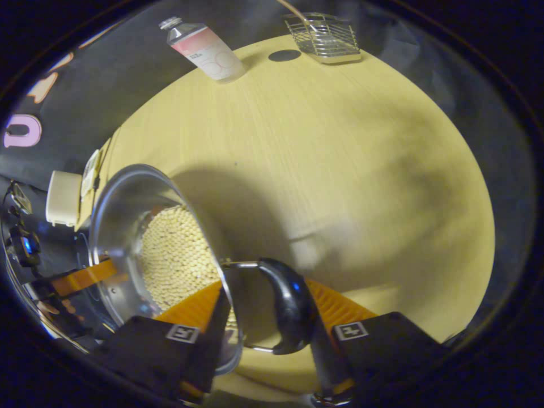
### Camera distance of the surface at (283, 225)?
approximately 17.9 cm

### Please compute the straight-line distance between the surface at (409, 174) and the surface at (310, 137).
approximately 11.7 cm

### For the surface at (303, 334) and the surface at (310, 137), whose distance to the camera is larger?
the surface at (310, 137)

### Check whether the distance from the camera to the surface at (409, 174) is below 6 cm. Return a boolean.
false

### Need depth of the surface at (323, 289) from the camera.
approximately 11.5 cm

